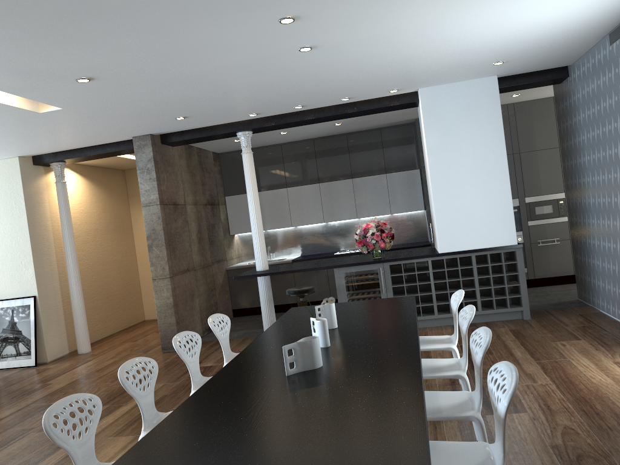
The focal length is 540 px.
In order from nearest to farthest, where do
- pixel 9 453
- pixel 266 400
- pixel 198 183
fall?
pixel 266 400
pixel 9 453
pixel 198 183

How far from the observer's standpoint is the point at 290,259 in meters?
9.51

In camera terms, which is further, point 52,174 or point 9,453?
point 52,174

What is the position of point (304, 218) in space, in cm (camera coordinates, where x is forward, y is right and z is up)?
(970, -9, 25)

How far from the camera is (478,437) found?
3.20 m

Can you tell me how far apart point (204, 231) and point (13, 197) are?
9.19ft

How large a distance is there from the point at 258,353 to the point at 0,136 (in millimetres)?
4704

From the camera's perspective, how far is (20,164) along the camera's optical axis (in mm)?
7687

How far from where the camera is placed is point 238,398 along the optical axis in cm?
265

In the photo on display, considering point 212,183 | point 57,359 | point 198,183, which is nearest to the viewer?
point 57,359

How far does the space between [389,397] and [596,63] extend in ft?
16.2

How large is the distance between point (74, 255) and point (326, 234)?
4319 mm

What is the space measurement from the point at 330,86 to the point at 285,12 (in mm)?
2289

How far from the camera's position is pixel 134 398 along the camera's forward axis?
322 cm

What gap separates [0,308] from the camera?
25.6ft

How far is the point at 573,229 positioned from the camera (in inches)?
283

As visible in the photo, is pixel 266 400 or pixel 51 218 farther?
pixel 51 218

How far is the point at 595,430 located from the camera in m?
3.41

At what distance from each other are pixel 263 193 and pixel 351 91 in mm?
3874

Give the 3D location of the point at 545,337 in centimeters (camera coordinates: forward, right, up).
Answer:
(569, 249, -111)

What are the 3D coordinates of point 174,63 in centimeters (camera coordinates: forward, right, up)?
(448, -113, 141)

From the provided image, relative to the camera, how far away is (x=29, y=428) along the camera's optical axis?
16.1 ft

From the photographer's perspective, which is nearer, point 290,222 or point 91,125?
point 91,125
